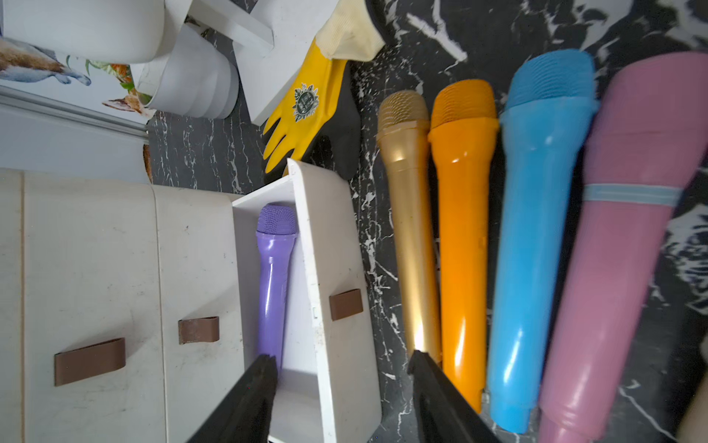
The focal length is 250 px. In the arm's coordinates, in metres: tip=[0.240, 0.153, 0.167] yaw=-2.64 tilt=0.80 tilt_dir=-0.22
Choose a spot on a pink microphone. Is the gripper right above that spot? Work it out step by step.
Pink microphone: pixel (608, 294)
Spot straight below the gripper: (443, 297)
Offset right in the image ≈ 0.091 m
Offset up in the image ≈ 0.016 m
Image right, in the arm's axes = (cos(yaw), sin(yaw)) = (cos(-2.64), sin(-2.64)) = (-0.877, -0.481)
Image up, in the arm's axes = (-sin(yaw), cos(yaw)) = (0.481, -0.877)
Move = offset right · image right + offset up · image up = 0.091 · (-0.877, -0.481) + 0.016 · (0.481, -0.877) = (-0.072, -0.058) m
New position = tip + move = (0.240, 0.153) + (-0.072, -0.058) = (0.168, 0.095) m
Length of the move = √((-0.072)² + (-0.058)²) = 0.092 m
Lined up (within 0.02 m)? 0.092 ≥ 0.02, so no
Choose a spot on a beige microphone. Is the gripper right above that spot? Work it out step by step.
Beige microphone: pixel (404, 120)
Spot straight below the gripper: (443, 297)
Offset right in the image ≈ -0.025 m
Offset up in the image ≈ 0.132 m
Image right, in the arm's axes = (cos(yaw), sin(yaw)) = (cos(-2.64), sin(-2.64)) = (-0.877, -0.481)
Image up, in the arm's axes = (-sin(yaw), cos(yaw)) = (0.481, -0.877)
Move = offset right · image right + offset up · image up = -0.025 · (-0.877, -0.481) + 0.132 · (0.481, -0.877) = (0.085, -0.104) m
New position = tip + move = (0.240, 0.153) + (0.085, -0.104) = (0.325, 0.049) m
Length of the move = √(0.085² + (-0.104)²) = 0.134 m
Lined up (within 0.02 m)? 0.134 ≥ 0.02, so no
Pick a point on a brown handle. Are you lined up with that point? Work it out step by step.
Brown handle: pixel (87, 362)
Spot straight below the gripper: (443, 297)
Offset right in the image ≈ -0.203 m
Offset up in the image ≈ -0.043 m
Image right, in the arm's axes = (cos(yaw), sin(yaw)) = (cos(-2.64), sin(-2.64)) = (-0.877, -0.481)
Image up, in the arm's axes = (-sin(yaw), cos(yaw)) = (0.481, -0.877)
Move = offset right · image right + offset up · image up = -0.203 · (-0.877, -0.481) + (-0.043) · (0.481, -0.877) = (0.157, 0.135) m
New position = tip + move = (0.240, 0.153) + (0.157, 0.135) = (0.397, 0.288) m
Length of the move = √(0.157² + 0.135²) = 0.207 m
Lined up (within 0.02 m)? 0.207 ≥ 0.02, so no
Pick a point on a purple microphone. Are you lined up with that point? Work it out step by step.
Purple microphone: pixel (276, 233)
Spot straight below the gripper: (443, 297)
Offset right in the image ≈ -0.182 m
Offset up in the image ≈ 0.046 m
Image right, in the arm's axes = (cos(yaw), sin(yaw)) = (cos(-2.64), sin(-2.64)) = (-0.877, -0.481)
Image up, in the arm's axes = (-sin(yaw), cos(yaw)) = (0.481, -0.877)
Move = offset right · image right + offset up · image up = -0.182 · (-0.877, -0.481) + 0.046 · (0.481, -0.877) = (0.182, 0.047) m
New position = tip + move = (0.240, 0.153) + (0.182, 0.047) = (0.422, 0.200) m
Length of the move = √(0.182² + 0.047²) = 0.188 m
Lined up (within 0.02 m)? 0.188 ≥ 0.02, so no
